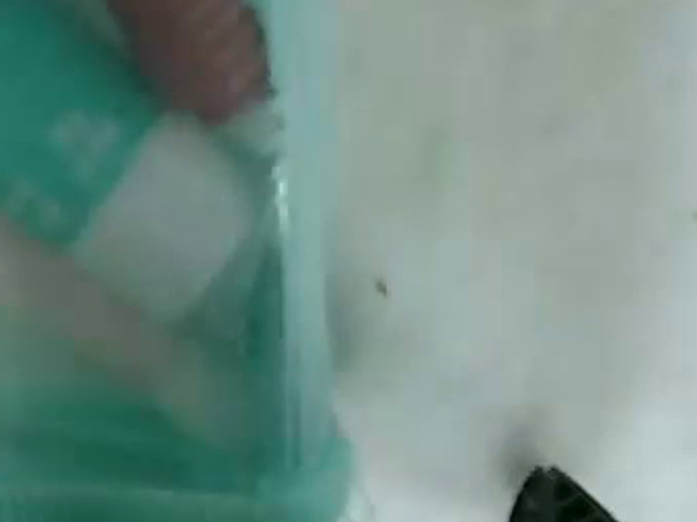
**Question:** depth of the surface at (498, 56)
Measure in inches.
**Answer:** 4.3 in.

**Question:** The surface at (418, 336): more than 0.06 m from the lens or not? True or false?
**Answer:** True.

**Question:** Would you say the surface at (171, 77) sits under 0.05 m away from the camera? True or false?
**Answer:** False.

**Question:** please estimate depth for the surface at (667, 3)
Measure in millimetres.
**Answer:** 109 mm.

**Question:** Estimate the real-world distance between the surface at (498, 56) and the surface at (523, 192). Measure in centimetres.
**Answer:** 1.7 cm.

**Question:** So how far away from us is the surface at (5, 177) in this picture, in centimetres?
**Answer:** 9.9 cm.

